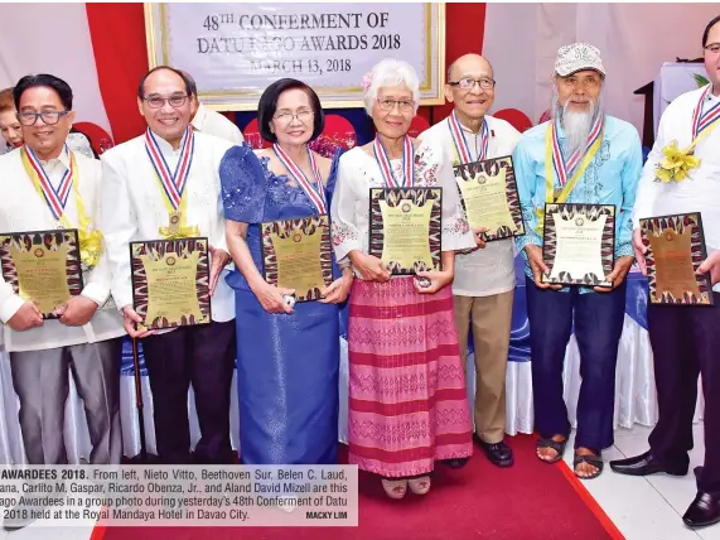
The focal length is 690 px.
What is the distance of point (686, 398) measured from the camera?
2.74 metres

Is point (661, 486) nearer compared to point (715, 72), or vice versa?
point (715, 72)

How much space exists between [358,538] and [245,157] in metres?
1.41

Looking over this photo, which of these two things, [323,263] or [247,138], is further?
[247,138]

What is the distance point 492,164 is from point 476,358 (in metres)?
0.85

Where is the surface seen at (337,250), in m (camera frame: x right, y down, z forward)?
(-0.08, -0.07, 2.49)

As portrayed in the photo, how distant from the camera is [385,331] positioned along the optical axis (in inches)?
98.4

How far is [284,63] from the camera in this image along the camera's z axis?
485 centimetres

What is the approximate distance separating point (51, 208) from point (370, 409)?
4.39 feet

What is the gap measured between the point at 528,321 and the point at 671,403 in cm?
64

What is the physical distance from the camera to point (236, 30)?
479 centimetres

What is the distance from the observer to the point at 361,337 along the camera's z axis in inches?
101

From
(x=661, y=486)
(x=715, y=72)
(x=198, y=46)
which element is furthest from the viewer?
(x=198, y=46)

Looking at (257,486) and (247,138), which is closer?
(257,486)

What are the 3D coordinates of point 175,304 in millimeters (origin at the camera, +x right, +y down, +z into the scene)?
(-627, 118, 2368)

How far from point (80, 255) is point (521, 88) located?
389 cm

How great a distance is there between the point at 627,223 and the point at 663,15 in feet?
11.8

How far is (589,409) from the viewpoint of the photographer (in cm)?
288

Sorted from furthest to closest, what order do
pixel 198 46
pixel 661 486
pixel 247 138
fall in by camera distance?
pixel 198 46, pixel 247 138, pixel 661 486

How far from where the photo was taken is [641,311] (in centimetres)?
311

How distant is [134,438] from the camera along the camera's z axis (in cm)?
312

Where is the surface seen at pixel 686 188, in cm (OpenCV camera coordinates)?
(114, -28, 240)

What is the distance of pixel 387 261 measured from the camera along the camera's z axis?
243cm
